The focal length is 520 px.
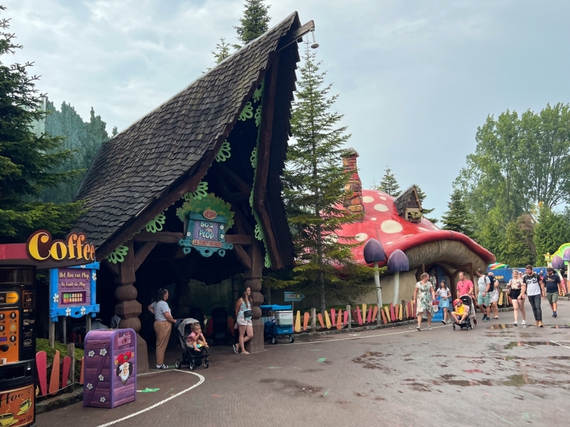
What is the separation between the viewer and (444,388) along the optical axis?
7.90 meters

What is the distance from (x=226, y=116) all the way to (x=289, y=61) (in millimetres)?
2367

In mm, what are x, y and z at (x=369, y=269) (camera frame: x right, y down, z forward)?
(3304, 2200, 20661)

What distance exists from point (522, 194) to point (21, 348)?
6468cm

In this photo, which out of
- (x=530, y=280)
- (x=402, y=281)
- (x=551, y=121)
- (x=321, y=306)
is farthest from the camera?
(x=551, y=121)

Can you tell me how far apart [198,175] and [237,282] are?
1042 centimetres

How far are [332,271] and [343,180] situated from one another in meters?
3.47

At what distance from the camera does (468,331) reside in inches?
626

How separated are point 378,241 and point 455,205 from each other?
1453 centimetres

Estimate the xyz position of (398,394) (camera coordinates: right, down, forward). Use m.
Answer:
(1.63, 2.61, 7.58)

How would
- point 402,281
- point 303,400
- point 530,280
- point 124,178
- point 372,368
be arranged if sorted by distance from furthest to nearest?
point 402,281 > point 530,280 > point 124,178 > point 372,368 > point 303,400

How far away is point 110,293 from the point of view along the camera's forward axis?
1606 centimetres

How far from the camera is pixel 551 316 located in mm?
20001

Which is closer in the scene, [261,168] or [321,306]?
[261,168]

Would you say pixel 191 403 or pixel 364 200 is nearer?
pixel 191 403

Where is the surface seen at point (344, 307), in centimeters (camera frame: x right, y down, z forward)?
(250, 394, 2195)

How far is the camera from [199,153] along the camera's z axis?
36.0ft

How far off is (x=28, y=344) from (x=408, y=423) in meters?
4.65

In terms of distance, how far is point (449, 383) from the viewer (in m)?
8.26

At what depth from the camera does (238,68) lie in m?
12.4

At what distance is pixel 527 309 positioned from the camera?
80.2 feet

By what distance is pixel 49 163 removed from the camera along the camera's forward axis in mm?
10327

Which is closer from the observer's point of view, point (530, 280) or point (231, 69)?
point (231, 69)
